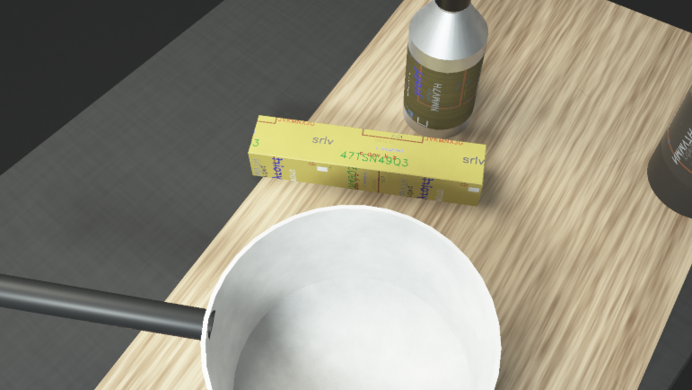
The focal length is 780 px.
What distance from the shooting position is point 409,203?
0.706 meters

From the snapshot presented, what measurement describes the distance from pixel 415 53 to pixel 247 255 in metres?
0.234

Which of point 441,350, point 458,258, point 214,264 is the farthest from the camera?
point 214,264

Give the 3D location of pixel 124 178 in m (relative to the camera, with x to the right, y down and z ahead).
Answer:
(-0.207, -0.016, 0.726)

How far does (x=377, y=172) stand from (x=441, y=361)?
0.171 m

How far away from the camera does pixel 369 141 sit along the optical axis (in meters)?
0.696

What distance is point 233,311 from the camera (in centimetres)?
58.3

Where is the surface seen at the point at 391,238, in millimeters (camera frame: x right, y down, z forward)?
(35, 33, 597)

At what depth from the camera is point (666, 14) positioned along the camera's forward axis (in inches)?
66.15

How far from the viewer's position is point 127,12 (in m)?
1.712

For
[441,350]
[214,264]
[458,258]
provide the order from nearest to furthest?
1. [458,258]
2. [441,350]
3. [214,264]

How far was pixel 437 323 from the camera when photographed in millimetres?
641

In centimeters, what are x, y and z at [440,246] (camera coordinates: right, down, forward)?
(6.8, 3.7, 56.6)

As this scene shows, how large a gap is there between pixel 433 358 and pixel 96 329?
0.921 feet

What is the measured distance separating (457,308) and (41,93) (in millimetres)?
1257

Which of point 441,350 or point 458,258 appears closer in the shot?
point 458,258

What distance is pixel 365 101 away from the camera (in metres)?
0.767

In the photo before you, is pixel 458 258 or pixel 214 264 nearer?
pixel 458 258

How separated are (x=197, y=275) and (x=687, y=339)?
0.411 meters

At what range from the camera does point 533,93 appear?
2.523 ft

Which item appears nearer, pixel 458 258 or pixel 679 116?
pixel 458 258

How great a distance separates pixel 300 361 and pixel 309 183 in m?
0.172

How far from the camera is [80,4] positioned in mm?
1727
